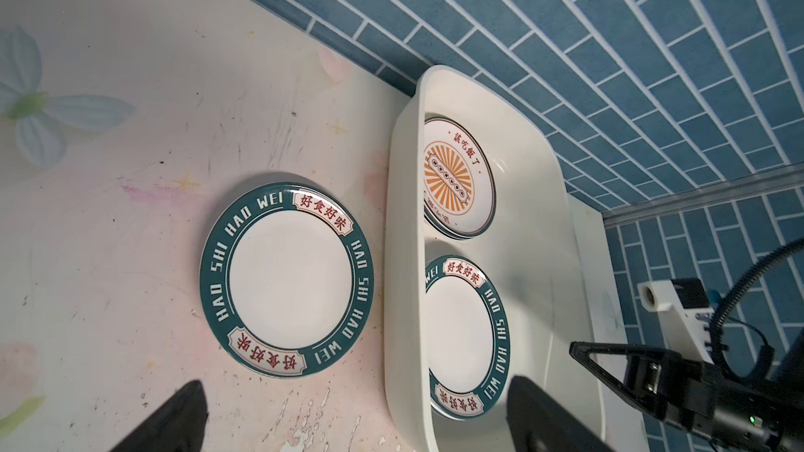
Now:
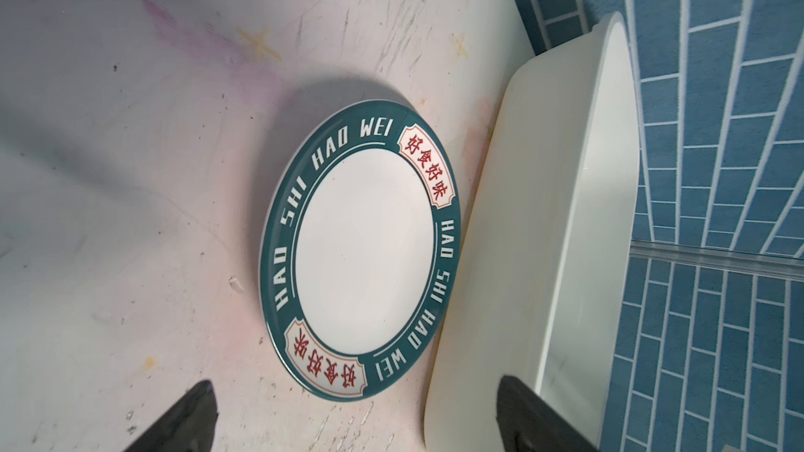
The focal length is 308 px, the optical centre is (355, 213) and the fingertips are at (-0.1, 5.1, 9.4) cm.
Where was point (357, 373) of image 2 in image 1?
[297, 360]
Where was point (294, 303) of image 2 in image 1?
[234, 317]
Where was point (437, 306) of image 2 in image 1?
[363, 304]
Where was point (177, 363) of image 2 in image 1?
[167, 364]
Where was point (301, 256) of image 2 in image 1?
[234, 288]
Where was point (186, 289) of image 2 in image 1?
[165, 320]
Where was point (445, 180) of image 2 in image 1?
[342, 215]
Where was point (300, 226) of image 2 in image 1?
[229, 270]
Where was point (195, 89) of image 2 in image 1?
[153, 216]
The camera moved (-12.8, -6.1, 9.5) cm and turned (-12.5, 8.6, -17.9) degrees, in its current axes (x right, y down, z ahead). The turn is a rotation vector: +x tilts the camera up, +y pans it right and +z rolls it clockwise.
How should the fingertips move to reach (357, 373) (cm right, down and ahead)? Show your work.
Same point in image 1: (297, 360)
Lens distortion: small
Corrected for the turn = (297, 360) rotated by (12.5, -8.6, 17.9) degrees = (222, 259)
Disparity in x = 222 - 357 = -135 px
Pixels from centre = 222 - 355 = -133 px
Depth = (focal length * move right - pixels from centre * move ahead) / disparity = (308 * (-12.8) - (-133) * 9.5) / (-135) = (-3942.4 - (-1263.5)) / (-135) = -2678.9 / (-135) = 19.8 cm
Right of the camera ~ 0.1 cm
Down from the camera ~ 9.6 cm
From the fingertips = (right, down, depth) - fingertips = (0.1, 9.6, 19.8) - (-0.1, 5.1, 9.4) = (0.2, 4.5, 10.4) cm
Between the fingers? no
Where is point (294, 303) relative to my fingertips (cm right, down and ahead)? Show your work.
Same point in image 1: (234, 317)
Lens distortion: small
Corrected for the turn = (234, 317) rotated by (12.5, -8.6, 17.9) degrees = (165, 202)
Disparity in x = 165 - 294 = -129 px
Pixels from centre = 165 - 355 = -190 px
Depth = (focal length * move right - pixels from centre * move ahead) / disparity = (308 * (-12.8) - (-190) * 9.5) / (-129) = (-3942.4 - (-1805)) / (-129) = -2137.4 / (-129) = 16.6 cm
Right of the camera ~ -3.3 cm
Down from the camera ~ 4.5 cm
From the fingertips = (right, down, depth) - fingertips = (-3.3, 4.5, 16.6) - (-0.1, 5.1, 9.4) = (-3.2, -0.6, 7.2) cm
Between the fingers? no
